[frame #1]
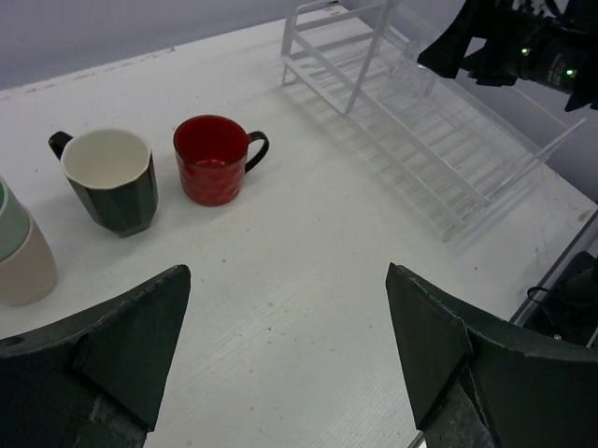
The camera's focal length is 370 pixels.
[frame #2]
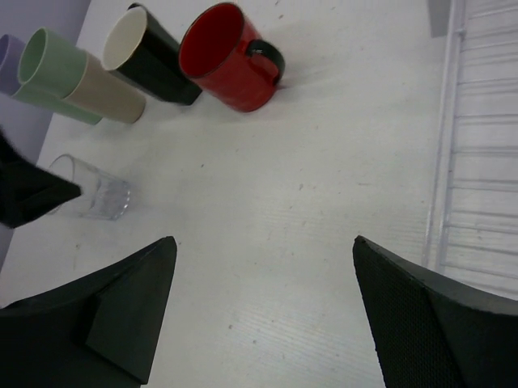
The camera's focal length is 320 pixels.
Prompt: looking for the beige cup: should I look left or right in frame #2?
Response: left

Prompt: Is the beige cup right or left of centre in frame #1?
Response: left

